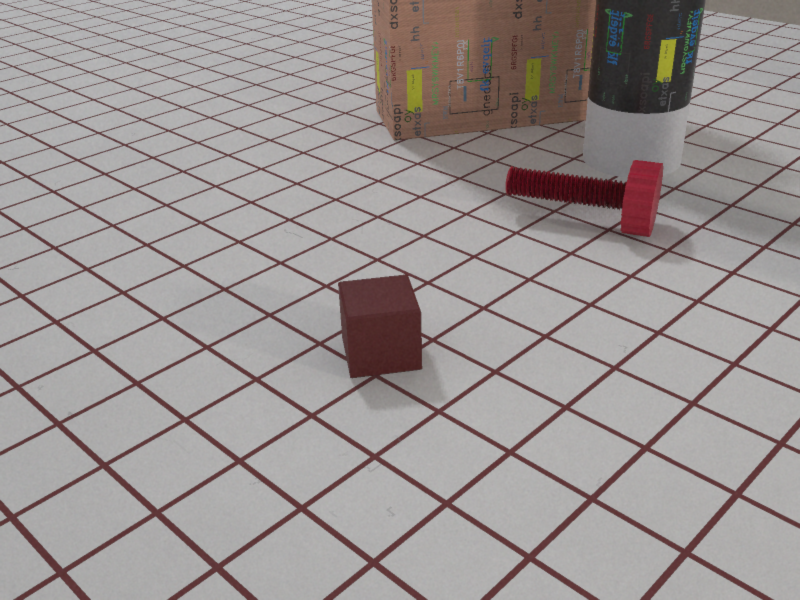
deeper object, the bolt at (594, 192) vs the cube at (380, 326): The bolt
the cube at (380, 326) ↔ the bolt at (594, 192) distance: 17 centimetres
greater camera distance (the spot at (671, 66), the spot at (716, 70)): The spot at (716, 70)
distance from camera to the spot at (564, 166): 54 centimetres
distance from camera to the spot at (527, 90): 58 centimetres
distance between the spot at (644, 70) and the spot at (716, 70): 24 centimetres
